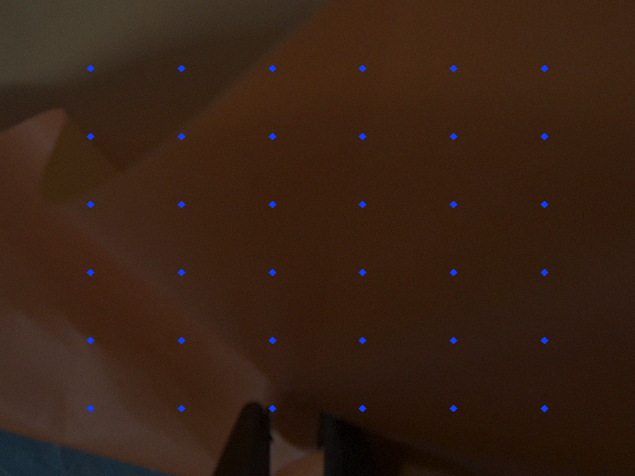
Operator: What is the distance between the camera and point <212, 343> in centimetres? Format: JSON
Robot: {"value_cm": 11.3}
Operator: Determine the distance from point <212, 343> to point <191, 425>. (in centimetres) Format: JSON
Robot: {"value_cm": 1.9}
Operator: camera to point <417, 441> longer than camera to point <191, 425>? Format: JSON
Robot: {"value": false}
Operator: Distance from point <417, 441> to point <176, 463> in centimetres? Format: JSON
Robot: {"value_cm": 6.1}
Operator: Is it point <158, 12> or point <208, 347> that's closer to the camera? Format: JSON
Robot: {"value": "point <158, 12>"}
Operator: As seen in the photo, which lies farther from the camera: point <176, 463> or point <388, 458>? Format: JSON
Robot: {"value": "point <176, 463>"}
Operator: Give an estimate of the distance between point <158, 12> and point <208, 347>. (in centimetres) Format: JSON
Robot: {"value_cm": 6.4}
